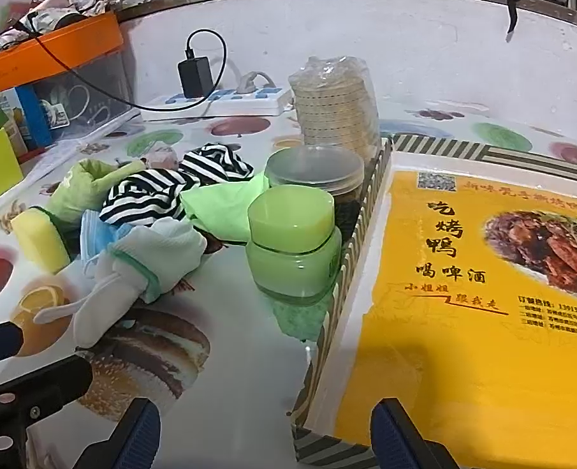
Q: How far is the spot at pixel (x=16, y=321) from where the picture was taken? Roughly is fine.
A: Close to 25 cm.
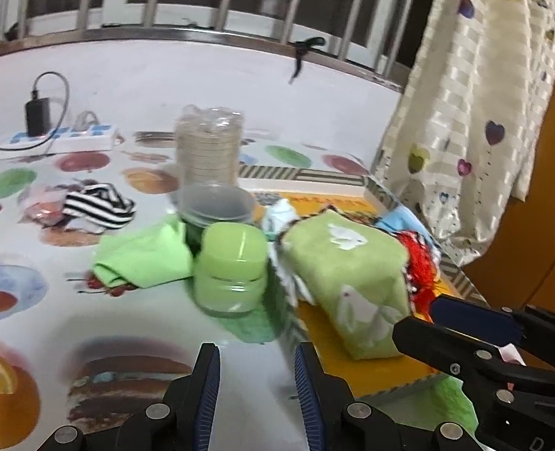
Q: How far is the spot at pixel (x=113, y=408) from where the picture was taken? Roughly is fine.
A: Close to 14 cm.
